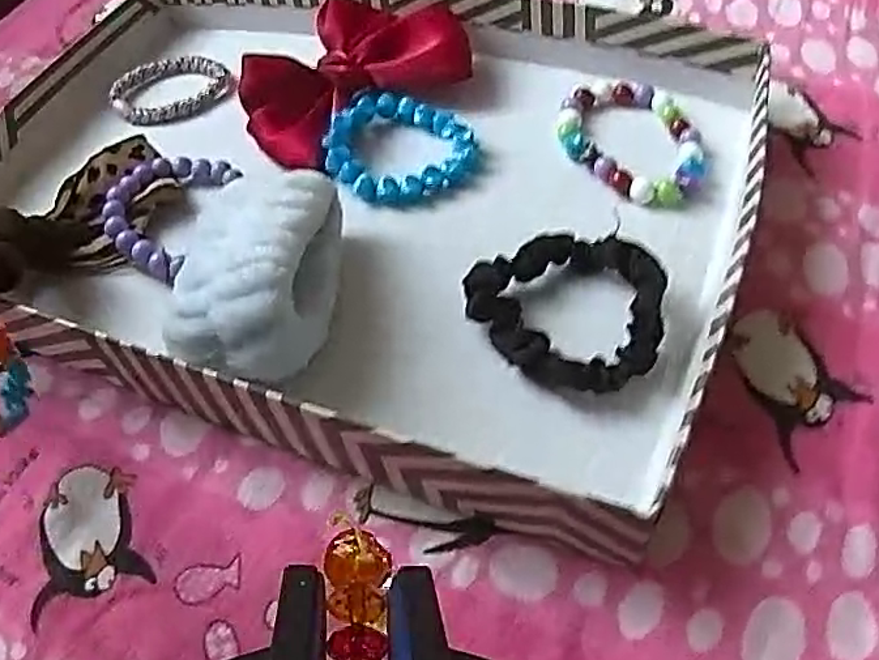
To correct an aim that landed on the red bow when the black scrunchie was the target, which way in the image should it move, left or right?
Right
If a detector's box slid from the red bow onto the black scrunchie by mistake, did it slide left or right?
Right
